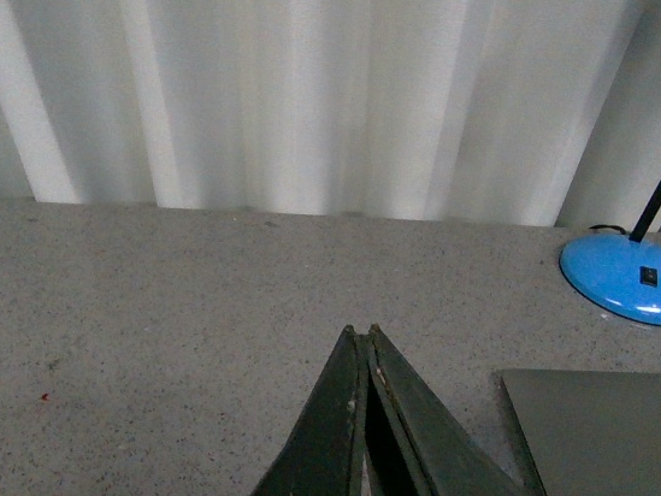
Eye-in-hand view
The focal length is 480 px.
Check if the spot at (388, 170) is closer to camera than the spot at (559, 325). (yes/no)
No.
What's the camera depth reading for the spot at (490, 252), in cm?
55.1cm.
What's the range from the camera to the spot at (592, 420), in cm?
36.7cm.
